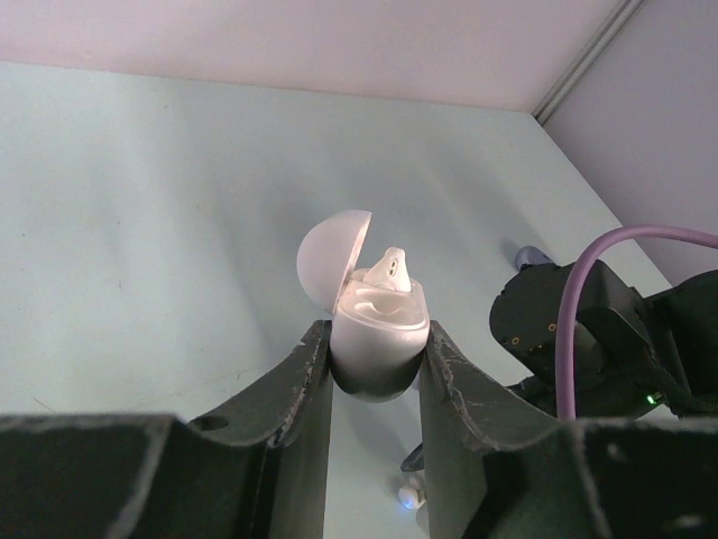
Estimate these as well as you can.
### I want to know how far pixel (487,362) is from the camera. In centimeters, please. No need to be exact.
The camera is 52 cm from pixel (487,362).

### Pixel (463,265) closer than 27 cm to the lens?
Nope

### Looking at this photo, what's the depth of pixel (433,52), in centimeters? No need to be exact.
Its depth is about 75 cm.

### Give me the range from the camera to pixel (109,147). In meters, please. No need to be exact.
Pixel (109,147) sits about 0.50 m away.

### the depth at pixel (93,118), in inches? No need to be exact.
Somewhere near 20 in.

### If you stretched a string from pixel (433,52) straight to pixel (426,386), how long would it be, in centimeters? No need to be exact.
The distance is about 74 cm.

